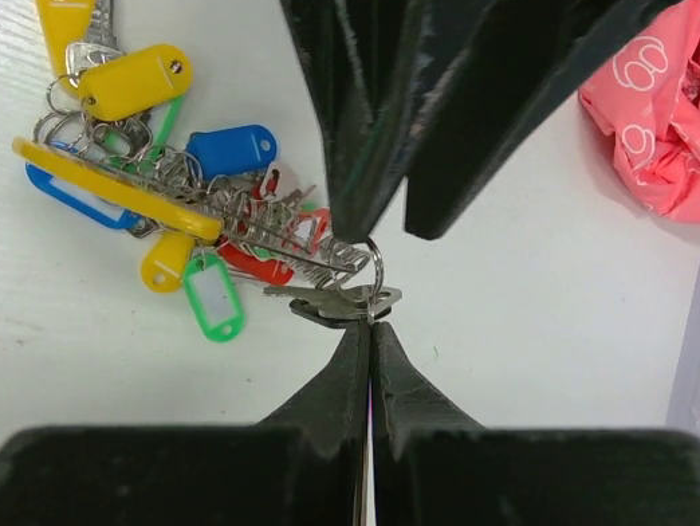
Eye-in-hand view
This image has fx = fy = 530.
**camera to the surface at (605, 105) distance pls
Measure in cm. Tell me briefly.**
About 39.4 centimetres from the camera.

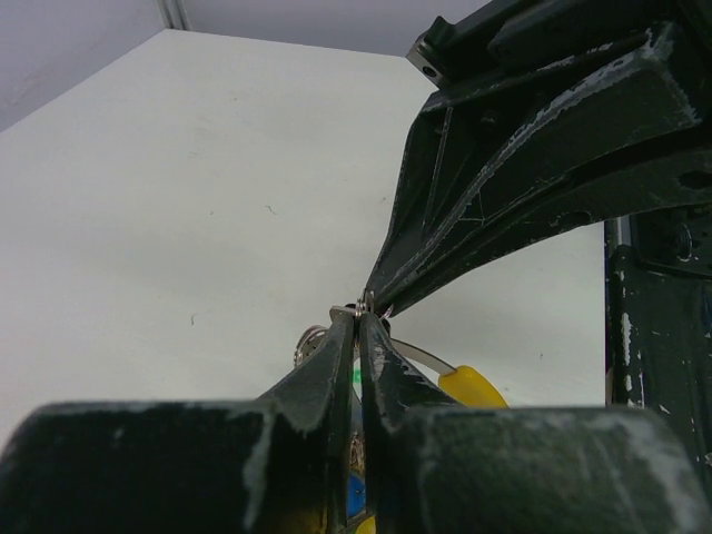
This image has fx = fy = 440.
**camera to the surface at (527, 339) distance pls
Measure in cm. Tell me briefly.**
About 32.3 centimetres from the camera.

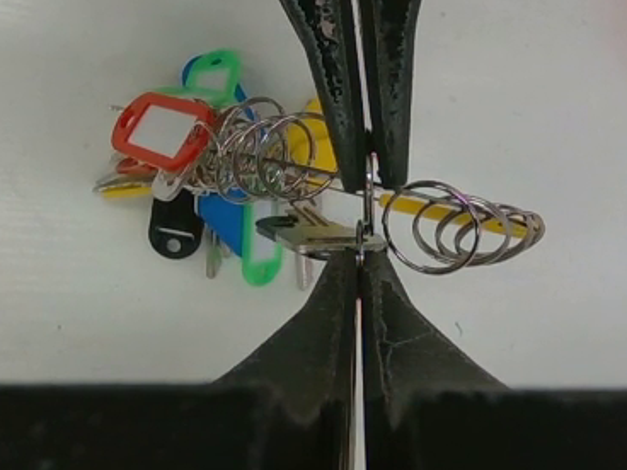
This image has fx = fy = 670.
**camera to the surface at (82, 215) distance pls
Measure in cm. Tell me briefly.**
About 27.3 centimetres from the camera.

